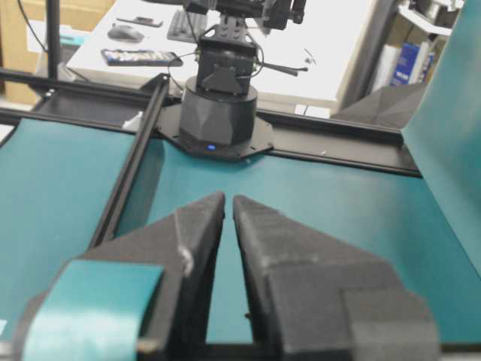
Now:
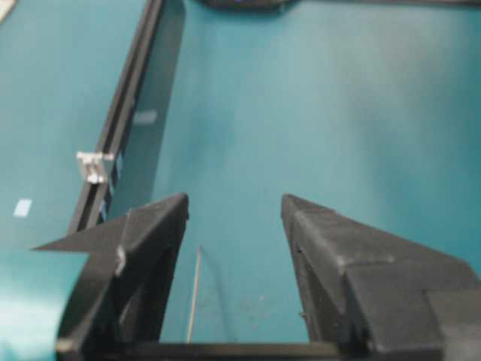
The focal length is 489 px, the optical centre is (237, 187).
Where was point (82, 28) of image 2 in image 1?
[73, 160]
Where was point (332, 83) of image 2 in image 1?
hidden
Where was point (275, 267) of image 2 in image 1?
out of view
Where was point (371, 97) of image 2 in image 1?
hidden
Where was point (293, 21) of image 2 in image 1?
[256, 172]
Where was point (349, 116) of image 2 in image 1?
hidden
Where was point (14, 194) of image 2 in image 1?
out of view
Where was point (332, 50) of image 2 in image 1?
[287, 200]
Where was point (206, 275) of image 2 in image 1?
out of view
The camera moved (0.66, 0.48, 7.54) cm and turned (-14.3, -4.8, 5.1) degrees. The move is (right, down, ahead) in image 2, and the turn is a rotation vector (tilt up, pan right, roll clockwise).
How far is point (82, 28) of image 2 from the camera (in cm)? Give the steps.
In image 1: (73, 160)
Lens distortion: small
With the camera's turn undone = (73, 160) rotated by (14.3, 4.8, -5.1) degrees = (104, 49)
Parallax in x = 104 - 82 = 22 px
Pixels from centre = 104 - 237 = -133 px
Depth = (focal length * move right - pixels from centre * move ahead) / parallax = (489 * 0.66 - (-133) * 7.54) / 22 = (322.74 - (-1002.82)) / 22 = 1325.56 / 22 = 60.3 cm
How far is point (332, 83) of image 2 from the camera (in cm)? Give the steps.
In image 1: hidden, so can't triangulate
Depth: about 54.6 cm
